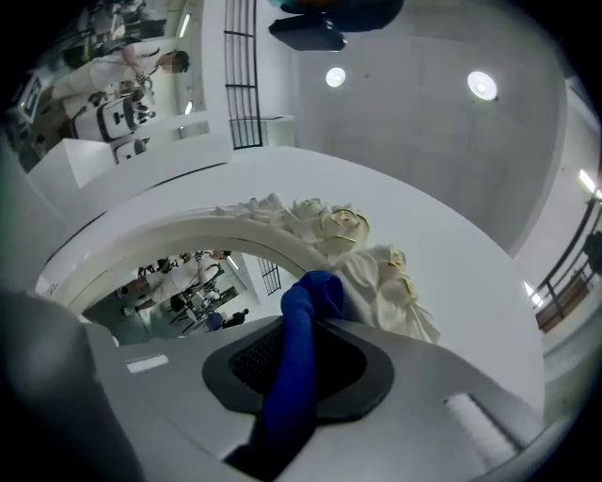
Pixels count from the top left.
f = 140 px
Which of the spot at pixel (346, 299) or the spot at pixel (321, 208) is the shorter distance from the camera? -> the spot at pixel (346, 299)
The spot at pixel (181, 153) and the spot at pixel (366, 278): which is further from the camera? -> the spot at pixel (181, 153)
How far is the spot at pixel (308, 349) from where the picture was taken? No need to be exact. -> about 77 millimeters
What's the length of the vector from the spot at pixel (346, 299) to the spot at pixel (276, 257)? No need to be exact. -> about 104 millimeters
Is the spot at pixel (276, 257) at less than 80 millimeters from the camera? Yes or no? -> no
